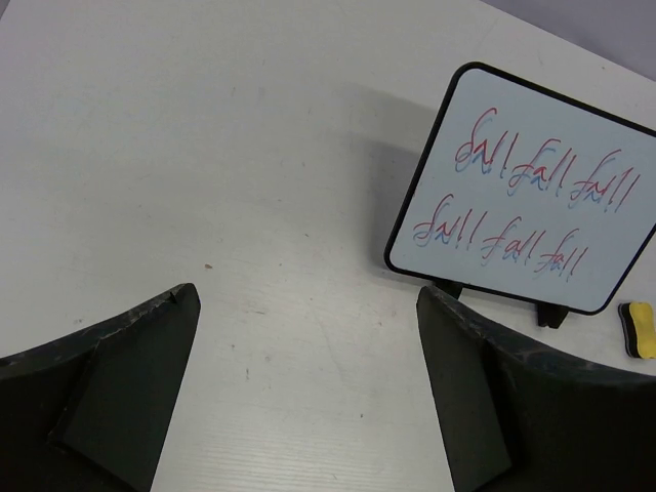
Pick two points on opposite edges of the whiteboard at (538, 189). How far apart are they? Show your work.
True size ≈ 20.6 cm
Edge pixels: (499, 292), (574, 100)
Size in pixels = √((574 - 499)² + (292 - 100)²) = 206 px
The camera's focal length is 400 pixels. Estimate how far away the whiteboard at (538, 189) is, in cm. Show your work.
Distance from the camera = focal length × true size / size in pixels = 400 × 20.6 / 206 = 40.0 cm
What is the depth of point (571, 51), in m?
0.637
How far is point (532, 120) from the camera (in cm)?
37.5
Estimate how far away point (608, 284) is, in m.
0.470
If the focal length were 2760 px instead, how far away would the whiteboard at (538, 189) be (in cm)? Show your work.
Distance from the camera = focal length × true size / size in pixels = 2760 × 20.6 / 206 = 276.0 cm
